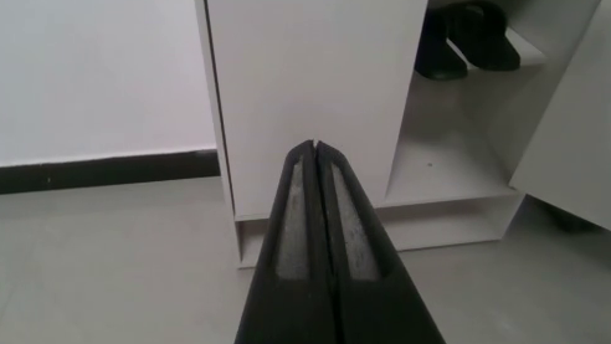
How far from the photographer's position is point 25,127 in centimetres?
76.6

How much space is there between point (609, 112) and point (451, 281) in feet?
1.199

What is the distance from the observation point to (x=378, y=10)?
0.460 m

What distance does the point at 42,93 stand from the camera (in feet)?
2.390

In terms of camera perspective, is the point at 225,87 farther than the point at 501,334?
No

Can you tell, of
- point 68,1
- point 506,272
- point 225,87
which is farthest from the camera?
point 506,272

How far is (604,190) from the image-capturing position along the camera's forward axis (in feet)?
2.051

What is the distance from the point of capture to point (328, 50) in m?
0.478

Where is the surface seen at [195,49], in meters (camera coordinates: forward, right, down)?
(0.720, -0.199, -0.222)

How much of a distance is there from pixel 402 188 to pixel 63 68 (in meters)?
0.645

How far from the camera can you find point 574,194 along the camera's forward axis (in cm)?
65.4

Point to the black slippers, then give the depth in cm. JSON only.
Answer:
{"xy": [467, 37], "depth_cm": 65.2}

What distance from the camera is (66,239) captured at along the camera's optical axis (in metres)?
0.779

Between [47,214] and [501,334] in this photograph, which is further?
[47,214]

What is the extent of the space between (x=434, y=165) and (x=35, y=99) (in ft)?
2.495

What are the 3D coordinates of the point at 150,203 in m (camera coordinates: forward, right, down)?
(0.855, -0.334, 0.067)

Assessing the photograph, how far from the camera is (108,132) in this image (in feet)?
2.644

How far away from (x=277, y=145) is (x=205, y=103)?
31.2 centimetres
